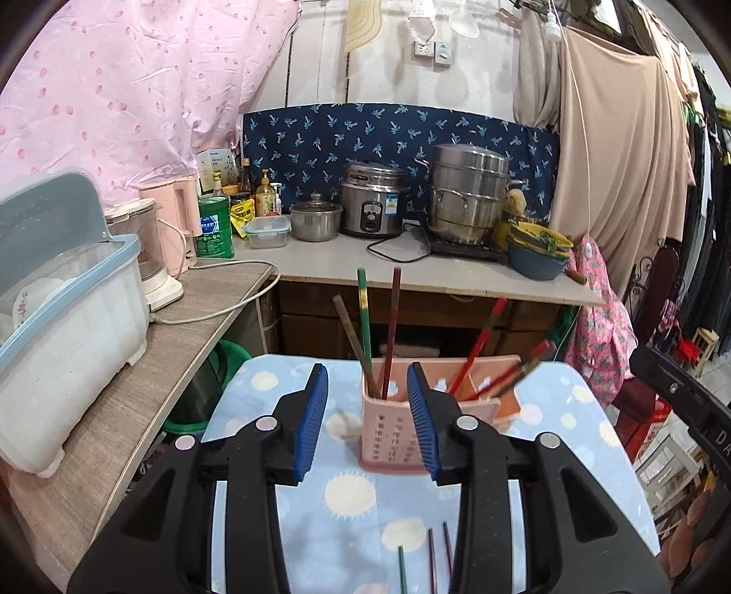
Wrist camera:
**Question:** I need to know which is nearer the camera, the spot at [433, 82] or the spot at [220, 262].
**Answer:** The spot at [220, 262]

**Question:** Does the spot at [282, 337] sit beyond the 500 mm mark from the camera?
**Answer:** Yes

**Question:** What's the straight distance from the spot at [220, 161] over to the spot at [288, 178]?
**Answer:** 331 mm

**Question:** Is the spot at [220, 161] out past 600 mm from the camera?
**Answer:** Yes

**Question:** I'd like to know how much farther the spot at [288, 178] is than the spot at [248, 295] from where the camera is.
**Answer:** 614 mm

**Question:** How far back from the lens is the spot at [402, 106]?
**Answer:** 959 mm

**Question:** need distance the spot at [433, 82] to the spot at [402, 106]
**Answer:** 250 mm

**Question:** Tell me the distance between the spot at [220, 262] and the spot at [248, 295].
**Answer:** 213 mm

